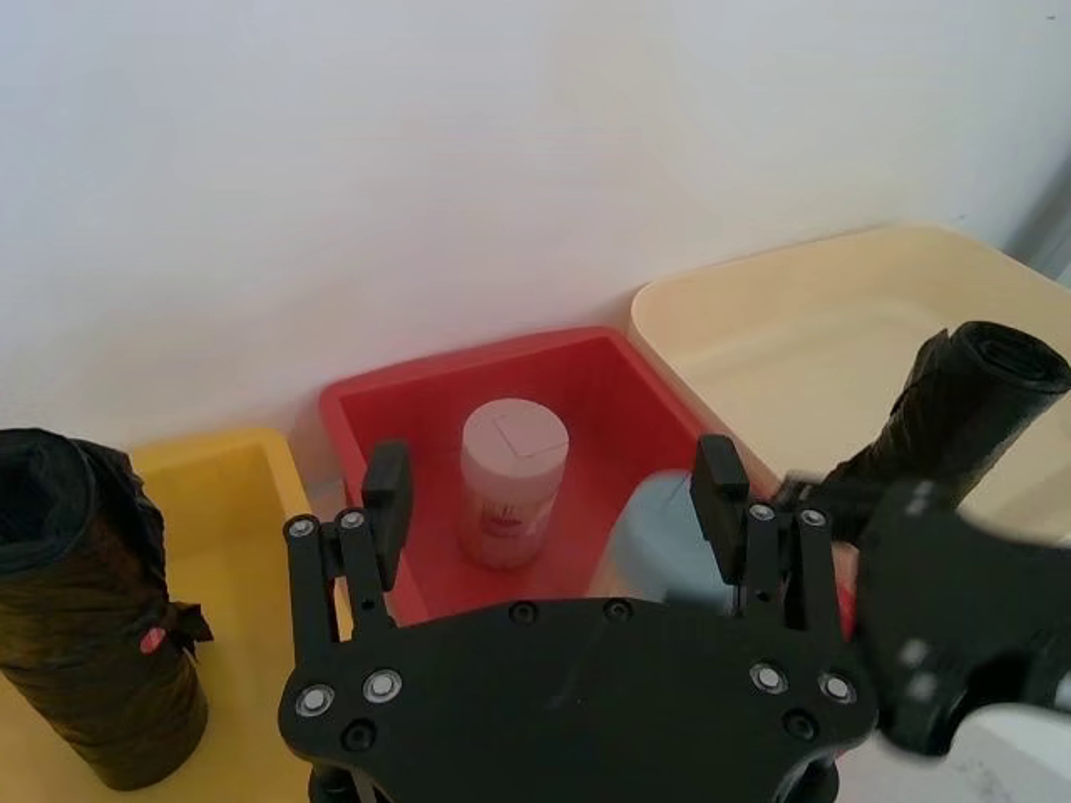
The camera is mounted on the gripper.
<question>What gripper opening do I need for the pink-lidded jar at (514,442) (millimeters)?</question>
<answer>I'd put it at 43 mm.</answer>
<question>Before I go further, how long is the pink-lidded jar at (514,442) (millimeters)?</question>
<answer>It's about 87 mm long.</answer>
